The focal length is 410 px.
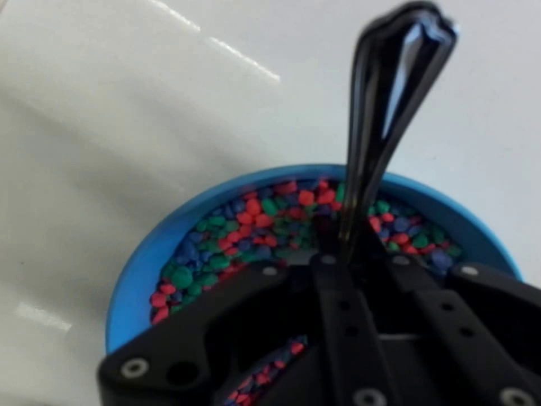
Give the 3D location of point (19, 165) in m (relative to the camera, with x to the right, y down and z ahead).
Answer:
(-0.130, -0.019, 0.212)

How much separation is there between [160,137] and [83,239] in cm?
7.5

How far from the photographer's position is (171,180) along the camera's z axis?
8.35 inches

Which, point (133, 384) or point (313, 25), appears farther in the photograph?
point (313, 25)

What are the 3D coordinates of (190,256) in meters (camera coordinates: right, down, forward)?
(-0.035, 0.023, 0.179)

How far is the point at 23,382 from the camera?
0.872 feet

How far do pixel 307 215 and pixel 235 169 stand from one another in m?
0.054

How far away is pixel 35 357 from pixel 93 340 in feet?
0.138

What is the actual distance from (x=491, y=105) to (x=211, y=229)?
0.463 feet

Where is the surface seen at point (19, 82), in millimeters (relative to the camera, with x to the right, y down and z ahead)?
(-120, -58, 196)

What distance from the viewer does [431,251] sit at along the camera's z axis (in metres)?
0.174

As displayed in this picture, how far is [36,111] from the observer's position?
201 millimetres

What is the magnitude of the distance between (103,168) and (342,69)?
0.420ft

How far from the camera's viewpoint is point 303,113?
0.198 m

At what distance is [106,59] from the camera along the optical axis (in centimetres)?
19.2

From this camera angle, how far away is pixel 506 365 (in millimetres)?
77

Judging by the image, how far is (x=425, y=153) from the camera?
204 millimetres

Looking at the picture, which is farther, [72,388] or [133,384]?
[72,388]

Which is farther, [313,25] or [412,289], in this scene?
[313,25]

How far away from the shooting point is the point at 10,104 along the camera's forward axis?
20.0 centimetres

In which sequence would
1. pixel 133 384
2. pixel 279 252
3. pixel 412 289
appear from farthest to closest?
pixel 279 252
pixel 412 289
pixel 133 384

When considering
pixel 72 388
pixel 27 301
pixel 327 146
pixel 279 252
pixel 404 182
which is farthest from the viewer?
pixel 72 388

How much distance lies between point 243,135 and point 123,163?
0.207ft
